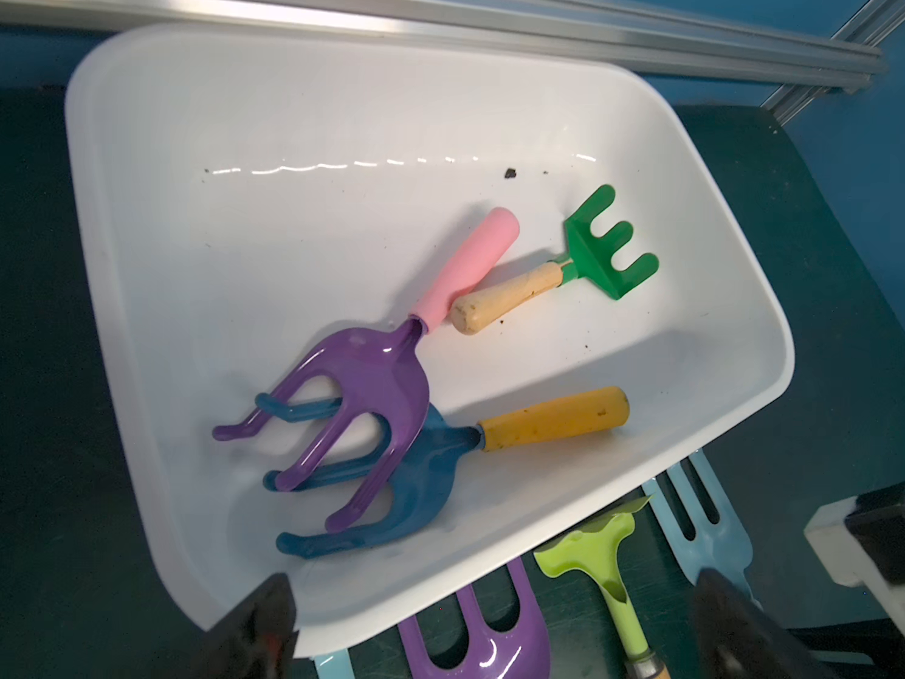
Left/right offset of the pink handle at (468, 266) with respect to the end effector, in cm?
1.6 cm left.
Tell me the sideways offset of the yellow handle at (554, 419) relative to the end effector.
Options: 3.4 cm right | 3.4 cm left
3.4 cm right
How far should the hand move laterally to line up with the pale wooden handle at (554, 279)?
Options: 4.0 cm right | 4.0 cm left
4.0 cm right
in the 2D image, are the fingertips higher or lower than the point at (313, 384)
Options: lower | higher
lower
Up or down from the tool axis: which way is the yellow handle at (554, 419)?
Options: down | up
down
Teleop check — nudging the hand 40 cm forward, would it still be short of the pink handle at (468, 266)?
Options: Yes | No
No
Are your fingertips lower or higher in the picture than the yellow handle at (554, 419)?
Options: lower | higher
lower
